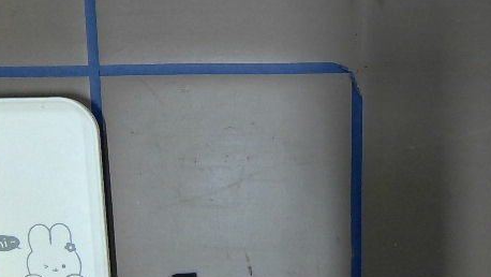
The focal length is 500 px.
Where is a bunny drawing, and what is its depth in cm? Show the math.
Location: (53, 260)
Endpoints: (29, 255), (78, 254)
Apparent size = √((78 − 29)² + (255 − 254)²) = 49 px
Real size ≈ 4.7 cm
Distance = focal length × real size ÷ apparent size = 500 × 4.7 ÷ 49 = 48.0 cm
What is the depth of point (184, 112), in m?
0.459
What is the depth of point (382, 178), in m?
0.465
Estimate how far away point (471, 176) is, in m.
0.464
